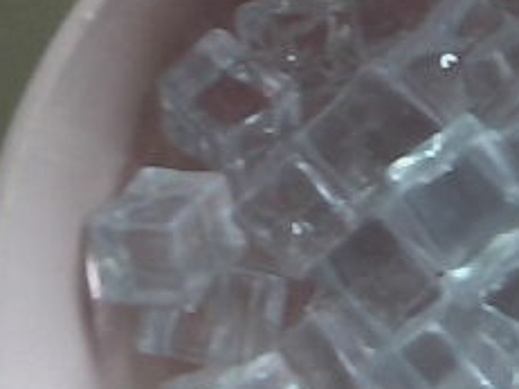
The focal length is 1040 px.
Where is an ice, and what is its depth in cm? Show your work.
Position in the image: (165, 234)
Edges: (88, 236), (241, 236)
Size in the image = 241 - 88 = 153 px
Actual size ≈ 3.0 cm
Depth = focal length * actual size / size in the image = 1040 * 3.0 / 153 = 20.4 cm
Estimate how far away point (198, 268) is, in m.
0.21
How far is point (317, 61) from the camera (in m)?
0.21
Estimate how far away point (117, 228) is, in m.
0.20
